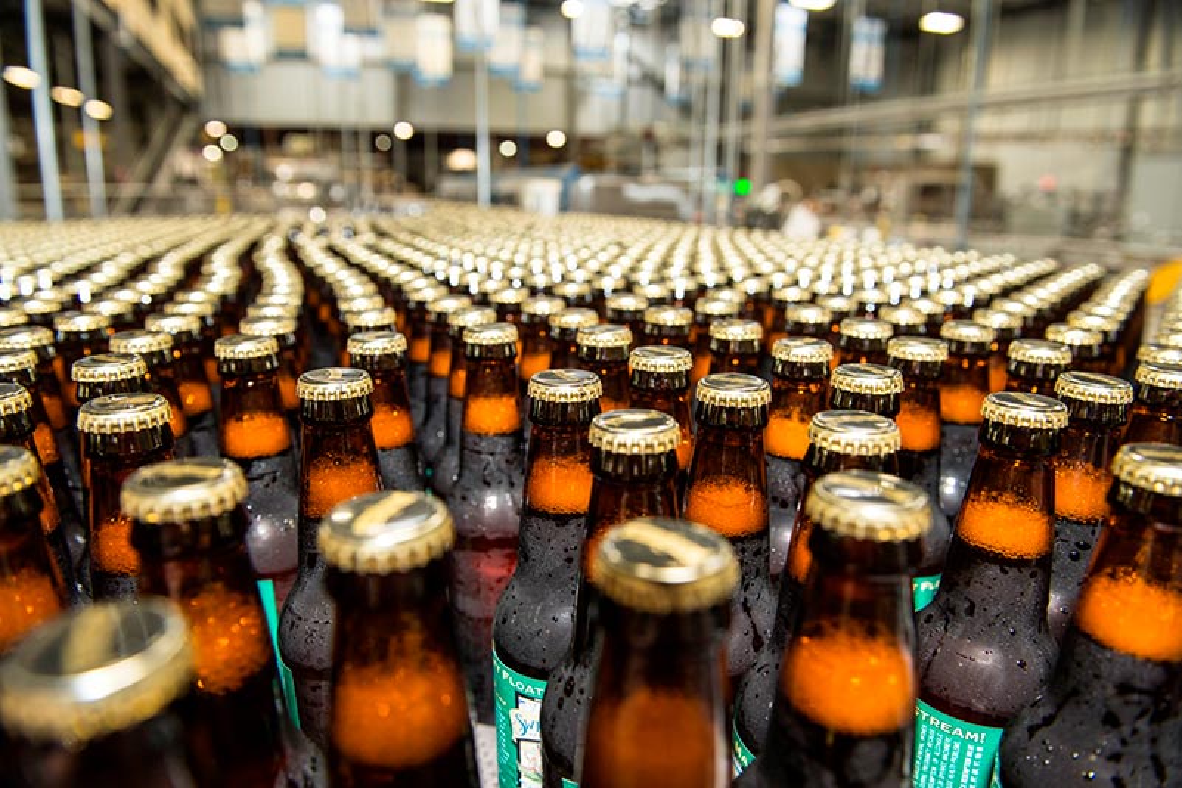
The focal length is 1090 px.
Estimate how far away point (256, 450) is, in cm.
46.1
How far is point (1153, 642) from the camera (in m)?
0.320
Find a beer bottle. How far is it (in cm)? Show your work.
Pixel: (484, 500)
Opposite edges: (478, 719), (496, 323)
Apparent span = √((496 − 478)² + (719 − 323)²) = 396 px
Actual span ≈ 17.8 cm
Depth = focal length × actual span ÷ apparent span = 1090 × 17.8 ÷ 396 = 49.0 cm
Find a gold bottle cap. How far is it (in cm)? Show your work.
Pixel: (666, 567)
Opposite edges: (593, 562), (738, 571)
Apparent span = √((738 − 593)² + (571 − 562)²) = 145 px
Actual span ≈ 3.5 cm
Depth = focal length × actual span ÷ apparent span = 1090 × 3.5 ÷ 145 = 26.3 cm
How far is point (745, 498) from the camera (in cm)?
38.9
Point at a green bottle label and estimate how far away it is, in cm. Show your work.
Pixel: (275, 645)
Opposite edges: (263, 580), (295, 726)
Apparent span = √((295 − 263)² + (726 − 580)²) = 149 px
Actual span ≈ 6.4 cm
Depth = focal length × actual span ÷ apparent span = 1090 × 6.4 ÷ 149 = 46.8 cm
